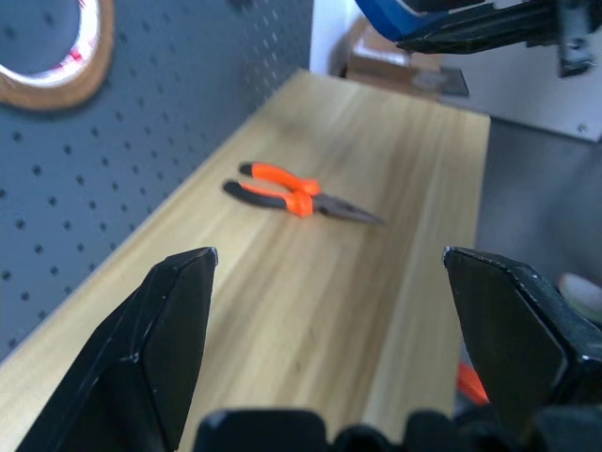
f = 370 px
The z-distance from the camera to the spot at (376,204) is 37.5cm.
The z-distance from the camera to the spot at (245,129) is 43.9cm.
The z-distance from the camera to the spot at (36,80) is 19.5cm.
